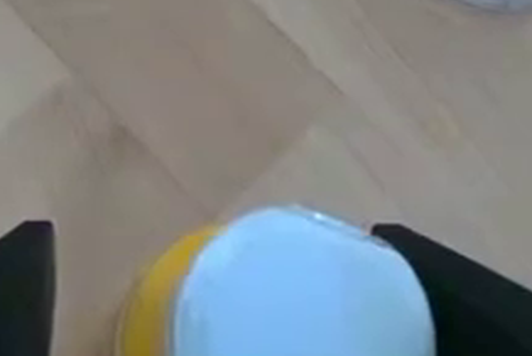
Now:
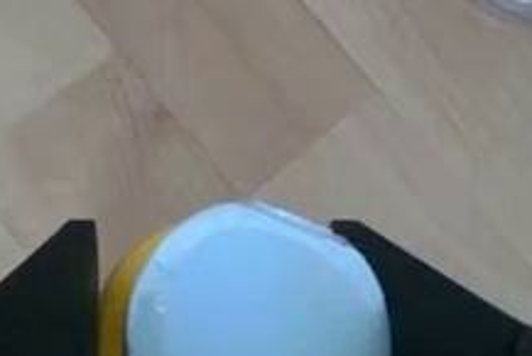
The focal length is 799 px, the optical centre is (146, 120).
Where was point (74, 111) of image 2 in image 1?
[30, 138]
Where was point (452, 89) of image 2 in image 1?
[422, 90]
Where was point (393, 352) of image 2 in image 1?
on the gripper
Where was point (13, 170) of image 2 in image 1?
out of view
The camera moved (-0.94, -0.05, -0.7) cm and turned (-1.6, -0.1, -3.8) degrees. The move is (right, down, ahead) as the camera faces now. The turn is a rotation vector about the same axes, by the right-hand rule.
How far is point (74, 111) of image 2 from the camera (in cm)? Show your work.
In image 1: (30, 138)
Lens distortion: small
With the camera's turn undone = (30, 138) rotated by (1.6, 0.1, 3.8) degrees = (31, 108)
Parallax in x = 31 − 74 = -43 px
Pixels from centre = 31 − 146 = -115 px
Depth = (focal length × move right − pixels from centre × move ahead) ÷ parallax = (799 × (-0.94) − (-115) × (-0.7)) ÷ (-43) = (-751.06 − 80.5) ÷ (-43) = -831.56 ÷ (-43) = 19.3 cm
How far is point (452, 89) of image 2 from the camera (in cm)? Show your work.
In image 1: (422, 90)
Lens distortion: small
With the camera's turn undone = (422, 90) rotated by (1.6, 0.1, 3.8) degrees = (426, 86)
Parallax in x = 426 − 452 = -26 px
Pixels from centre = 426 − 146 = 280 px
Depth = (focal length × move right − pixels from centre × move ahead) ÷ parallax = (799 × (-0.94) − 280 × (-0.7)) ÷ (-26) = (-751.06 − (-196)) ÷ (-26) = -555.06 ÷ (-26) = 21.3 cm
